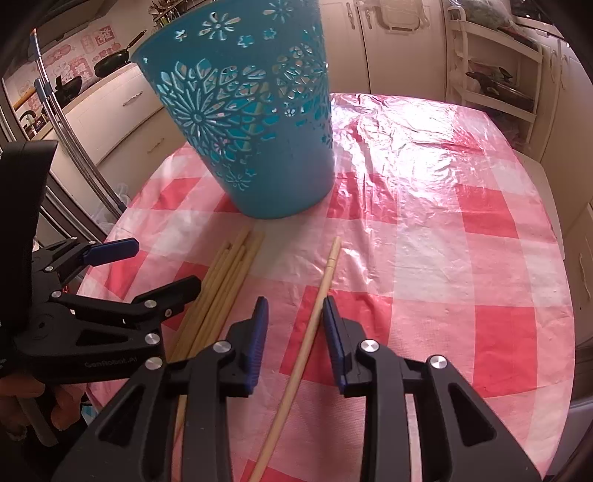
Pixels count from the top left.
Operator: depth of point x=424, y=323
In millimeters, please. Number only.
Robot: 107
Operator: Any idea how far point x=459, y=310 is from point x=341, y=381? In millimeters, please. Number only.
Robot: 88
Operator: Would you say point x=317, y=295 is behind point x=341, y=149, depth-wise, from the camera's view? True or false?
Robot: false
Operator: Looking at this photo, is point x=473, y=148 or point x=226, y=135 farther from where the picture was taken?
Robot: point x=473, y=148
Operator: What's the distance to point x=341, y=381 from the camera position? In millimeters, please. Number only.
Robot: 69
